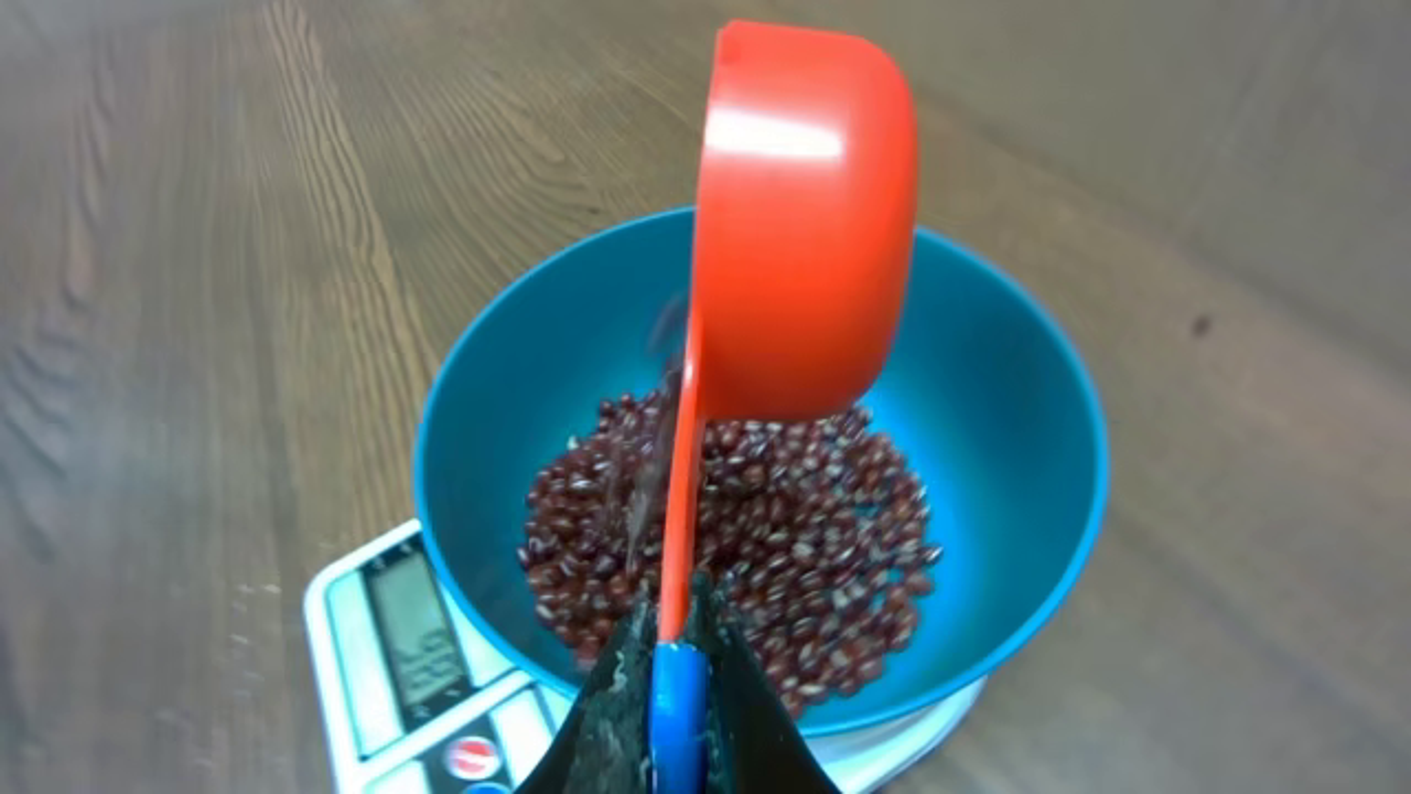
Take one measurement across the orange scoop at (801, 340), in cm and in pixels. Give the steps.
Physical size ≈ 3.1 cm
Edges: (688, 329), (888, 349)
Apparent size = √((888 − 688)² + (349 − 329)²) = 201 px
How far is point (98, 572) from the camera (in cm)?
28.1
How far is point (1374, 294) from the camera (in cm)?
31.2
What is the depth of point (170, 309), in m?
0.392
